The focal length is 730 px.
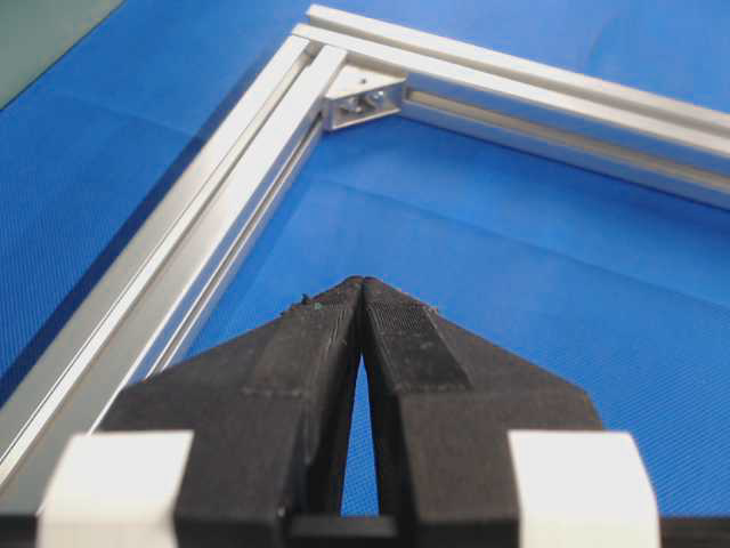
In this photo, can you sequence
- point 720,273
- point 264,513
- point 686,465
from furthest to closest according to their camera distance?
point 720,273, point 686,465, point 264,513

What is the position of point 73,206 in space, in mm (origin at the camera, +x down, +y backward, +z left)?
(-26, -302, 116)

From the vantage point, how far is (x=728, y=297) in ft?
0.952

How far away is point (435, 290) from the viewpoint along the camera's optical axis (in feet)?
0.932

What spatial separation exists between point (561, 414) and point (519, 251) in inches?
9.15

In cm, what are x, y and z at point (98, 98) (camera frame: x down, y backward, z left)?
(-8.2, -34.8, 12.1)

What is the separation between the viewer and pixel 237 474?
0.066 metres

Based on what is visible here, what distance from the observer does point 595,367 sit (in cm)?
26.5

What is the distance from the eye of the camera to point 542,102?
0.314 metres

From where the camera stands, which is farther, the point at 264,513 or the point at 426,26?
the point at 426,26

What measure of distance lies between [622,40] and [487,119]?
131 millimetres

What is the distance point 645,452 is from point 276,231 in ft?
0.528

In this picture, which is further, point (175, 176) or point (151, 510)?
point (175, 176)

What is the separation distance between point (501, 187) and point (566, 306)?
2.65 inches

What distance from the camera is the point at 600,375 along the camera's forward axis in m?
0.263

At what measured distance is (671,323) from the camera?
28.0 cm

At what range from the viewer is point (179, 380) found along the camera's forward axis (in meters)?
0.082

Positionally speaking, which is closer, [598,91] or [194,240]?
[194,240]

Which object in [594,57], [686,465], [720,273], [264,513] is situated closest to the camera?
[264,513]

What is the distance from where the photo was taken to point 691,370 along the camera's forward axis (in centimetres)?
26.7

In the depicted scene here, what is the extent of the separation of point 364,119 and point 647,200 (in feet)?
0.437

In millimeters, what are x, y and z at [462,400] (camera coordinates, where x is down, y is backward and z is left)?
(14, -76, -12)
